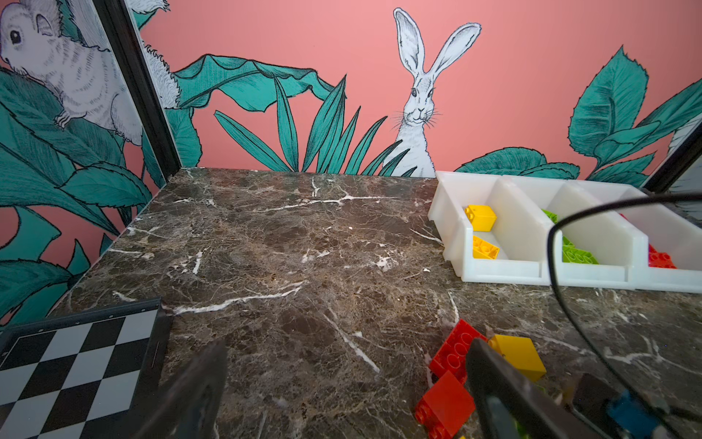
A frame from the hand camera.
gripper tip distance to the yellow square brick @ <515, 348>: 25 cm
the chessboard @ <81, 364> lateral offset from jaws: 22 cm to the left
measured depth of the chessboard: 21 cm
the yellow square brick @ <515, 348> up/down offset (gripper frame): 14 cm down
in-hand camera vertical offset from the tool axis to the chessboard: 11 cm down
